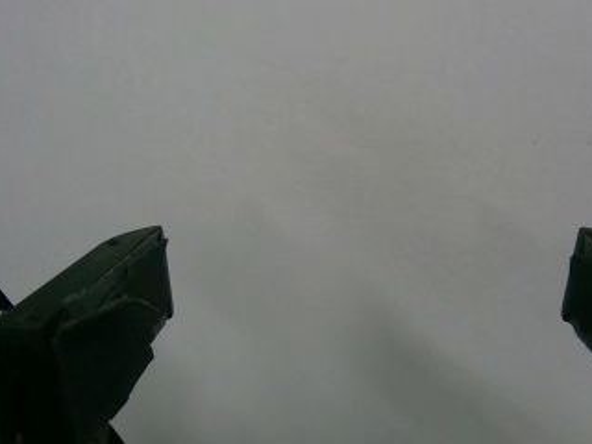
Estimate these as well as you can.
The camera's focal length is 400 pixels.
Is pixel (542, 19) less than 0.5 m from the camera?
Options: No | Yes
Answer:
Yes
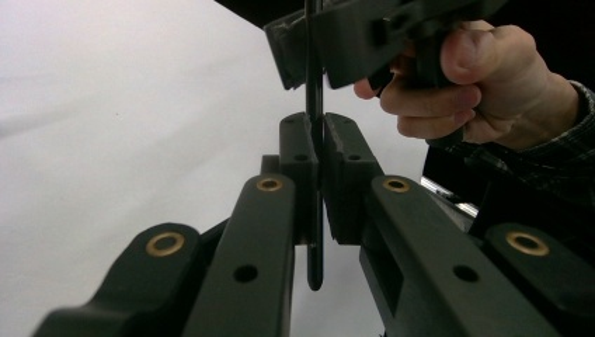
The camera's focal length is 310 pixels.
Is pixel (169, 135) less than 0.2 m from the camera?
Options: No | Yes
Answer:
No
